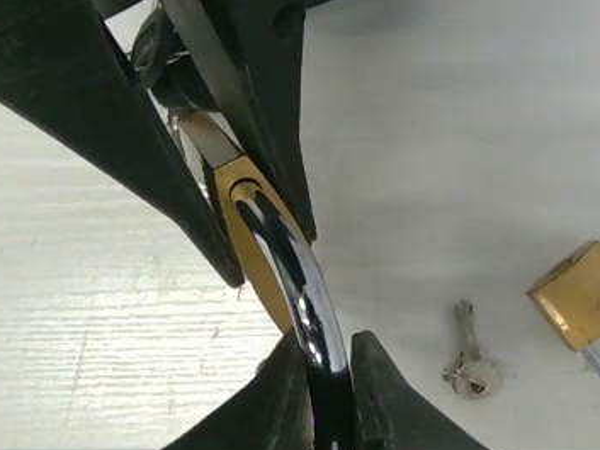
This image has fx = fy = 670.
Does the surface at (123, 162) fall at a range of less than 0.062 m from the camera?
Nope
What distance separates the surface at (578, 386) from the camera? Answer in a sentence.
The depth is 0.227 m.
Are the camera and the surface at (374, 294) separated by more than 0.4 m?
Nope
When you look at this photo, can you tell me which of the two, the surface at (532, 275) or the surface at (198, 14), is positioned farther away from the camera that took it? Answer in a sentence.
The surface at (532, 275) is further.
